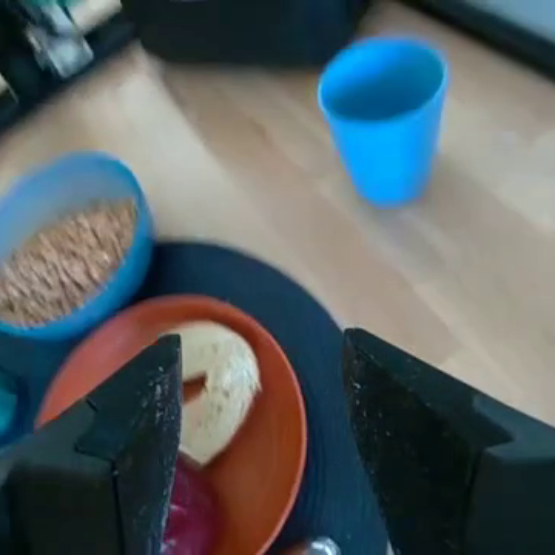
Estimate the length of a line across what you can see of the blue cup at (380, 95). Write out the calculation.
Physical span ≈ 10.9 cm
Edges: (365, 195), (390, 39)
Span in pixels = sqrt((390 - 365)^2 + (195 - 39)^2) = 158 px
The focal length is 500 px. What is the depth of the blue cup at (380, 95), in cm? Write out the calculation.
Distance from the camera = focal length * physical span / span in pixels = 500 * 10.9 / 158 = 34.5 cm
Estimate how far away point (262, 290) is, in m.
0.40
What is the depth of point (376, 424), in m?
0.09
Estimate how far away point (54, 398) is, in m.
0.38
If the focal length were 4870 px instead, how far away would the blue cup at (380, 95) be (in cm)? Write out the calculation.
Distance from the camera = focal length * physical span / span in pixels = 4870 * 10.9 / 158 = 336.0 cm
